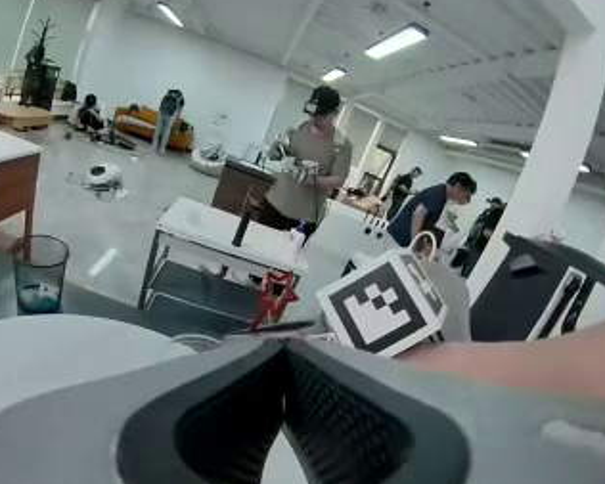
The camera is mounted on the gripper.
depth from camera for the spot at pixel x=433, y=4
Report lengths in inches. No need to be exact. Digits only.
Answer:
76
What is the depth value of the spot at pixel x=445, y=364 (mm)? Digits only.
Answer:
202
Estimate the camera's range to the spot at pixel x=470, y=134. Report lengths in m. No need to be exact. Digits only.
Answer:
4.20
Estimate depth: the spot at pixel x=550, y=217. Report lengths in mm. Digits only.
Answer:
1330
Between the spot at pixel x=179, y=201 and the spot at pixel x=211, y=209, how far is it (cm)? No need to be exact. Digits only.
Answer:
19
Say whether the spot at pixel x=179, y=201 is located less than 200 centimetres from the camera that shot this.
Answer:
yes
